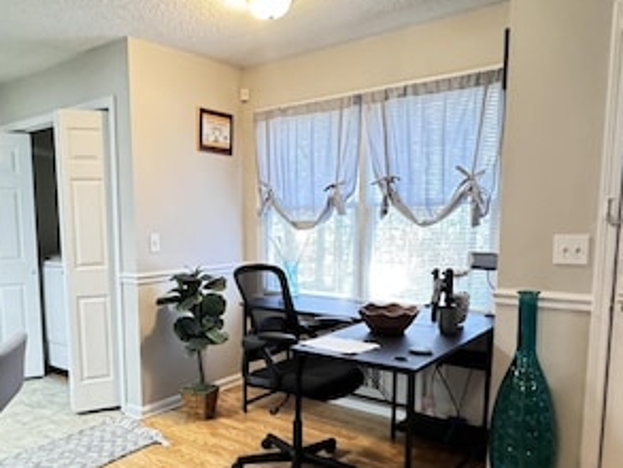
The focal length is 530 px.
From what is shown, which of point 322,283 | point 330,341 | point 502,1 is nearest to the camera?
point 330,341

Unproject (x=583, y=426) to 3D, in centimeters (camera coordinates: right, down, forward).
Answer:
(114, 86, 251)

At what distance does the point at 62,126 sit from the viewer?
333 cm

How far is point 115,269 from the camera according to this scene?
11.5 feet

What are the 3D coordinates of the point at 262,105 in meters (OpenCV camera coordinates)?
(-0.42, -0.96, 4.22)

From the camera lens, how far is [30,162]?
409cm

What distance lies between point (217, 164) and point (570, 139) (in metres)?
2.34

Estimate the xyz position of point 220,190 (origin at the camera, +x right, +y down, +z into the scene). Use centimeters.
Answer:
(-73, -32, 408)

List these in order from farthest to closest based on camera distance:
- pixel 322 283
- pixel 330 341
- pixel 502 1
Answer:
pixel 322 283 > pixel 502 1 > pixel 330 341

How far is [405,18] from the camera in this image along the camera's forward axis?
11.4 feet

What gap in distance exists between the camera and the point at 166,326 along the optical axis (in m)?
3.62

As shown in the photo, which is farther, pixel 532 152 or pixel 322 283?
pixel 322 283

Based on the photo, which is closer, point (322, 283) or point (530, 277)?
point (530, 277)

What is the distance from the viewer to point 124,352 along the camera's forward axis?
3.50 meters

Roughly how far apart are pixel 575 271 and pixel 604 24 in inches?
39.4

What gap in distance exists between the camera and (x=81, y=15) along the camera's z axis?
2.99m

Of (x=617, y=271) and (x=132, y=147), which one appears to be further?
(x=132, y=147)

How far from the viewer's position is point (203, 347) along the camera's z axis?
3.44 m

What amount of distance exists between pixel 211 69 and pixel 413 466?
2.99 metres

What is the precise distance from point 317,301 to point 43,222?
2751 mm

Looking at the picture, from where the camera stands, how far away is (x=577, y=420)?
8.32 feet

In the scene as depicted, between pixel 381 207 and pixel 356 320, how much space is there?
84cm

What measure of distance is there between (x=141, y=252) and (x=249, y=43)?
61.9 inches
